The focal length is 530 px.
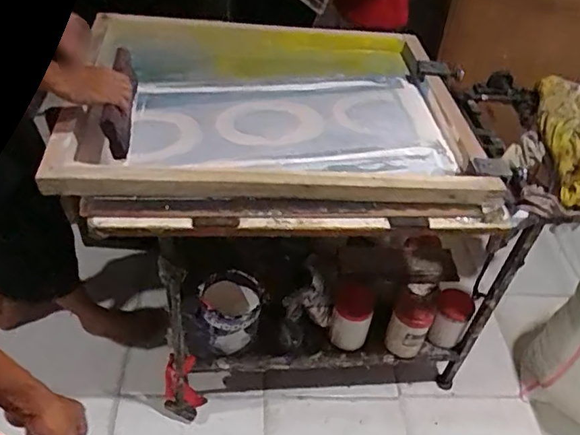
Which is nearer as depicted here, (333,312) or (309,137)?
(309,137)

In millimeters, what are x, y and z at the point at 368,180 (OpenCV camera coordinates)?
(151, -72, 1030)

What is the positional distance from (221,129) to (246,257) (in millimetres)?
525

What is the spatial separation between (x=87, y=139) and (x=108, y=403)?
0.778 m

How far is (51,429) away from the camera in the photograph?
0.606 meters

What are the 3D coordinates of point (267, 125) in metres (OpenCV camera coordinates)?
(-0.052, -0.209, 1.212)

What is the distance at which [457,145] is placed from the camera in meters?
1.197

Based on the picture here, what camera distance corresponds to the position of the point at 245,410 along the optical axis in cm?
148.6

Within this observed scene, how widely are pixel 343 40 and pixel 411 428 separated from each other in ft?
3.766

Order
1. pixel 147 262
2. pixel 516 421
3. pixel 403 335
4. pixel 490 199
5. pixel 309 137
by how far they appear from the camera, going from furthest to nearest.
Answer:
1. pixel 147 262
2. pixel 516 421
3. pixel 403 335
4. pixel 309 137
5. pixel 490 199

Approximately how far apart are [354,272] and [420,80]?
1.829ft

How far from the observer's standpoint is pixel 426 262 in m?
1.525

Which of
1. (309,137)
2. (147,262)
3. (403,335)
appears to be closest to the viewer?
(309,137)

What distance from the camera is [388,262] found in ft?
4.968

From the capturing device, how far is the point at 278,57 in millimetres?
1458

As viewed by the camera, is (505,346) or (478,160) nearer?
(478,160)

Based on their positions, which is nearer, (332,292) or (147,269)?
(332,292)

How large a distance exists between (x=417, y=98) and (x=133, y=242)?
104.7 centimetres

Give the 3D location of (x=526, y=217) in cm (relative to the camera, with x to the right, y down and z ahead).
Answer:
(49.6, -0.1, 111.6)

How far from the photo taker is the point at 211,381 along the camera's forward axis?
5.203ft

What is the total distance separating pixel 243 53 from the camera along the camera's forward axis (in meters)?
1.474

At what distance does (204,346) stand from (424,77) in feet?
3.053

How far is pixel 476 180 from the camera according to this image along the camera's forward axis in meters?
1.053
